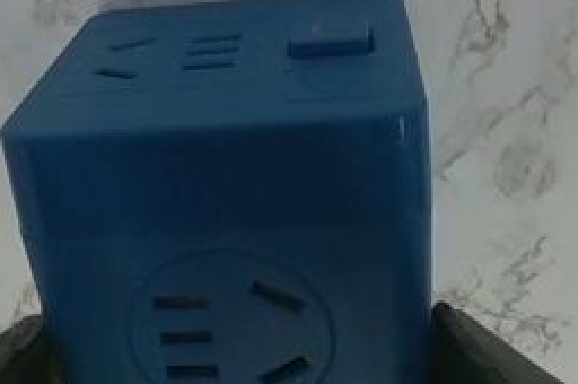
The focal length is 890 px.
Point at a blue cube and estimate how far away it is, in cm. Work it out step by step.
Pixel: (222, 161)
Edge pixels: (23, 236), (429, 218)
Size in pixels = √((429 − 23)² + (236 − 218)²) = 406 px
Physical size ≈ 5.7 cm
Distance = focal length × physical size / size in pixels = 890 × 5.7 / 406 = 12.5 cm
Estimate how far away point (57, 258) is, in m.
0.13
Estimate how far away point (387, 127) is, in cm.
11.2
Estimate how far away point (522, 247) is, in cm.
18.8
